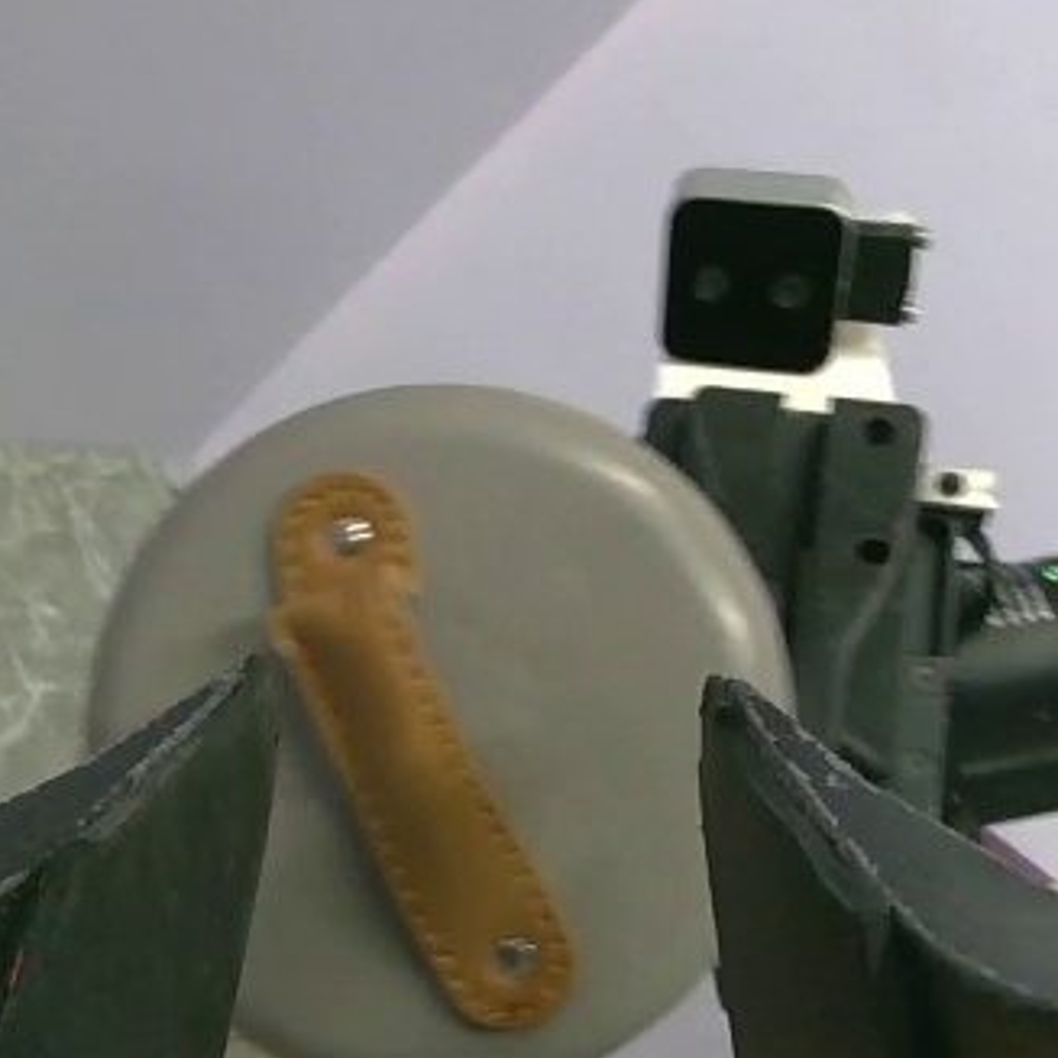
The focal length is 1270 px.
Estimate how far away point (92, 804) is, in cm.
10.0
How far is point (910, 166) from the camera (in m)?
0.846
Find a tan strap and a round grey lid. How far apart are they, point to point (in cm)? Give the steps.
Tan strap: at (464, 881), depth ≈ 17.5 cm
Round grey lid: at (587, 596), depth ≈ 17.9 cm
Difference in the image plane ≈ 4.3 cm
Depth difference = 17.9 - 17.5 = 0.4 cm
Straight-line distance = √(difference in the image plane² + depth difference²) = √(4.3² + 0.4²) = 4.3 cm
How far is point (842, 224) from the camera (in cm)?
28.3
